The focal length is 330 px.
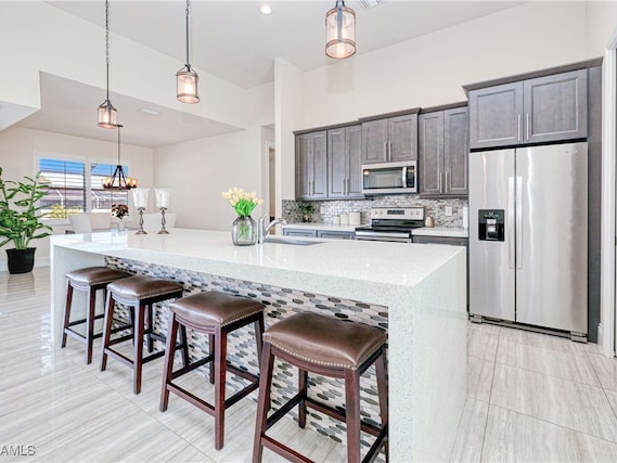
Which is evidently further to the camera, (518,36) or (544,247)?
(518,36)

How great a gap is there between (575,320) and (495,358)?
905mm

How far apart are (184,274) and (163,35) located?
11.4 ft

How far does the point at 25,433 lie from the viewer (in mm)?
1702

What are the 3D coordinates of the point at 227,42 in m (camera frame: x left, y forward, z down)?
(1.09, 4.40, -2.53)

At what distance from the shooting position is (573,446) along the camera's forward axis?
1.61m

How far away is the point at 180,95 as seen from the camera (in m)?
2.57

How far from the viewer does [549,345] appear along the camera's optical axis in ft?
9.14

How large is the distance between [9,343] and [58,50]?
3.08m

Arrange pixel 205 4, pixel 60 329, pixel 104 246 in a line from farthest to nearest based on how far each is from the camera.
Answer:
pixel 205 4
pixel 60 329
pixel 104 246

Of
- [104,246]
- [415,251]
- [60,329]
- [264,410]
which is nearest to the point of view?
[264,410]

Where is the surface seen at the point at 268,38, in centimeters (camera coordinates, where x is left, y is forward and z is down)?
(53, 432, -253)

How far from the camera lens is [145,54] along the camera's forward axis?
175 inches

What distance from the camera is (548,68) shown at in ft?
9.60

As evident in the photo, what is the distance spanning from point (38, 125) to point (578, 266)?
845cm

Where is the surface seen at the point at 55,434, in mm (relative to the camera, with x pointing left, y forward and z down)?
(1306, 1695, 1048)

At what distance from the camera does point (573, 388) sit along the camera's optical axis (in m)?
2.11

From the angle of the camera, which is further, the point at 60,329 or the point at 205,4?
the point at 205,4

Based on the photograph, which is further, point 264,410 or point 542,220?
point 542,220

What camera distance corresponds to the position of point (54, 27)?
3.61 meters

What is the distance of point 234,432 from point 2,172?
23.9ft

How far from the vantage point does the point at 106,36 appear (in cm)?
397

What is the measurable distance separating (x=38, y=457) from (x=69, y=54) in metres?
4.04
